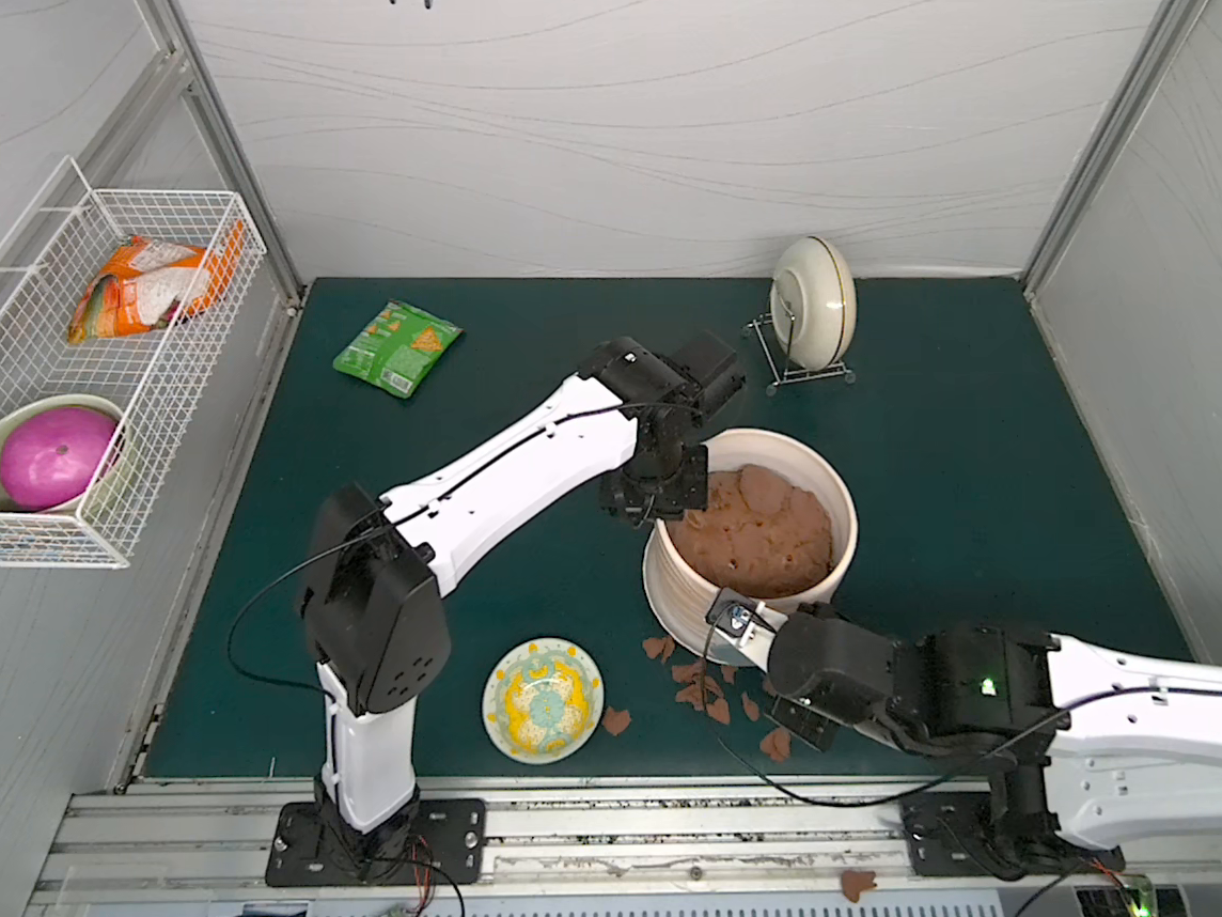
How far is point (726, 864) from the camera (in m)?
0.743
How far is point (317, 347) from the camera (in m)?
1.154
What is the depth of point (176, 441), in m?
0.666
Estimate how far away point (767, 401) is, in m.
1.108
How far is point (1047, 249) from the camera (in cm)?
120.5
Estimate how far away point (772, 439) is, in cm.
86.0
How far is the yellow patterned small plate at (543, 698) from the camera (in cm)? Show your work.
Edge pixels: (498, 743), (588, 653)
True span: about 12.4 cm
Span in the image = sqrt((588 - 498)^2 + (743 - 653)^2) = 127 px
Focal length: about 780 px
Depth = focal length * true span / span in the image = 780 * 12.4 / 127 = 76.2 cm
